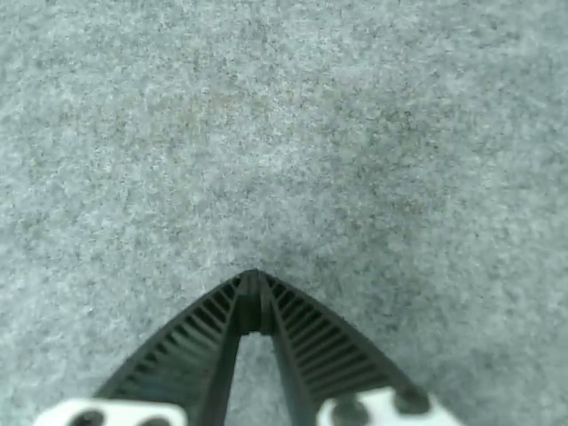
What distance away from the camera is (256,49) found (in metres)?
0.189

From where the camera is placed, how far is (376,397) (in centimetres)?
7.6

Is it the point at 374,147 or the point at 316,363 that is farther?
the point at 374,147

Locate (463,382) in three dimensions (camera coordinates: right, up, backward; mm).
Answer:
(66, -62, -147)

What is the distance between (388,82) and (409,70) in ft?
0.039

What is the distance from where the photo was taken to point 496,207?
0.166m

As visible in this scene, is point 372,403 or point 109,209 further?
point 109,209

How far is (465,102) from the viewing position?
0.590ft

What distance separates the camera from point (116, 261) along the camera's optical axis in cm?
16.1

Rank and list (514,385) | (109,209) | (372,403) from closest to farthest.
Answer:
(372,403)
(514,385)
(109,209)

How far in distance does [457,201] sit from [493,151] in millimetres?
29

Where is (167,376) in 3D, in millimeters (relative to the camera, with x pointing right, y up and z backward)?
(-24, -35, -85)

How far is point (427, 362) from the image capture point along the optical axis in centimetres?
14.9

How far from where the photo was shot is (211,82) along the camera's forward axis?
18.4 centimetres

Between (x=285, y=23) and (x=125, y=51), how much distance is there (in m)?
0.077

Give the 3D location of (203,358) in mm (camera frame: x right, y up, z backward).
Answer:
(-18, -33, -91)

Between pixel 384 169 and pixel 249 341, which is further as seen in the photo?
pixel 384 169

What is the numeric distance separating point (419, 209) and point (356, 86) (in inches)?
2.49

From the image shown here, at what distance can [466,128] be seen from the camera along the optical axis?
17.6cm

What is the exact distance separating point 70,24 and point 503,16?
0.689ft

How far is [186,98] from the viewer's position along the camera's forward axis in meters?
0.182

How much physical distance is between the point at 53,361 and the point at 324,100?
15.2 cm

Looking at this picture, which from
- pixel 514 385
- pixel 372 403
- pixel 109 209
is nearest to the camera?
pixel 372 403
